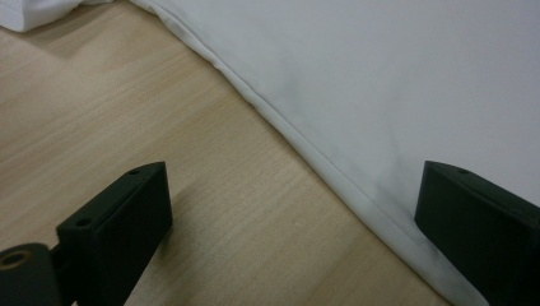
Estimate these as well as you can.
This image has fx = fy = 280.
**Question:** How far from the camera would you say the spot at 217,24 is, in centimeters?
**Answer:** 15 cm

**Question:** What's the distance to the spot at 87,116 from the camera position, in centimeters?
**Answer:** 13 cm

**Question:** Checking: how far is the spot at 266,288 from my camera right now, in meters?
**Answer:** 0.09 m

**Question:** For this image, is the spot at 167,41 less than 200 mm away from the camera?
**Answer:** Yes

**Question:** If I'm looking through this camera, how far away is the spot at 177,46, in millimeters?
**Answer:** 148 mm

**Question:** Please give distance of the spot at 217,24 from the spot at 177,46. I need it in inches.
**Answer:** 1 in

